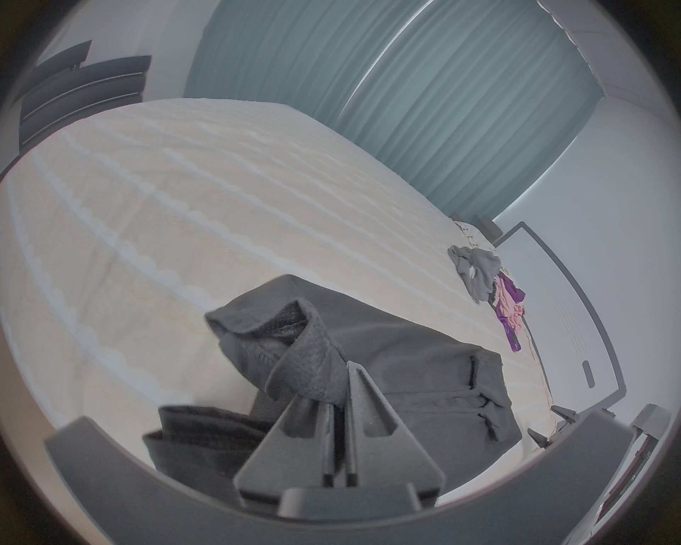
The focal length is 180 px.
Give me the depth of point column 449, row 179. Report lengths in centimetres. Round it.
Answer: It's about 135 cm away.
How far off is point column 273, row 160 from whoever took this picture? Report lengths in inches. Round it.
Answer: Its depth is about 13 in.
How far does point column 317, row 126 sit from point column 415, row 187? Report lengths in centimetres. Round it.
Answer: Estimated: 100 cm.
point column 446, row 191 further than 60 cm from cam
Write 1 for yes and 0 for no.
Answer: 1
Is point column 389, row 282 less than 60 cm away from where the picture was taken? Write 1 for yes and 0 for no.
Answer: 1
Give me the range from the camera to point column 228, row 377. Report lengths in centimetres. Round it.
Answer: Around 11 cm.
